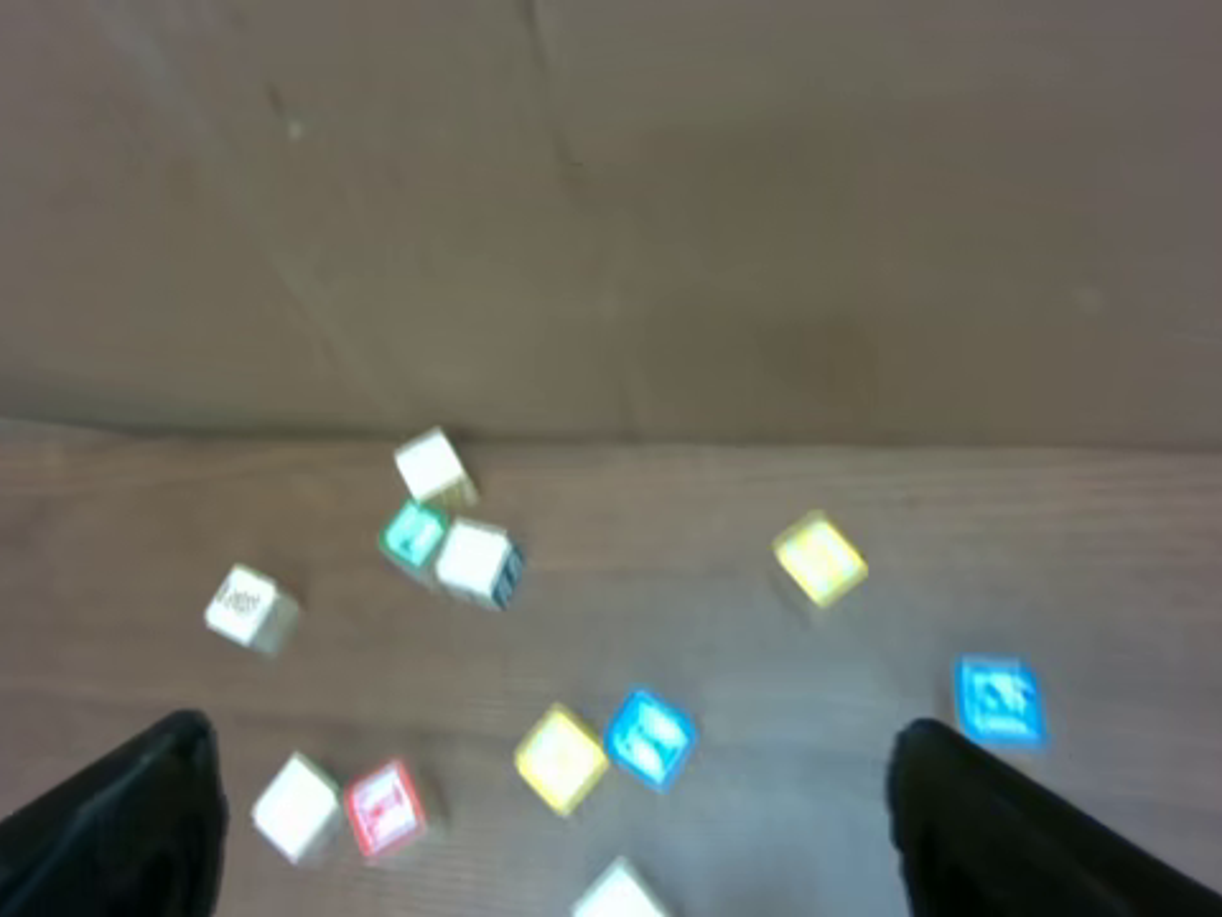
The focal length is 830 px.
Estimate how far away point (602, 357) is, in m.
0.399
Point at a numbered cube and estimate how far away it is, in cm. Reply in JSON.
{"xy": [253, 612], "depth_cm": 41.8}
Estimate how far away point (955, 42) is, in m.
0.234
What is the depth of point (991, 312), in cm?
33.4
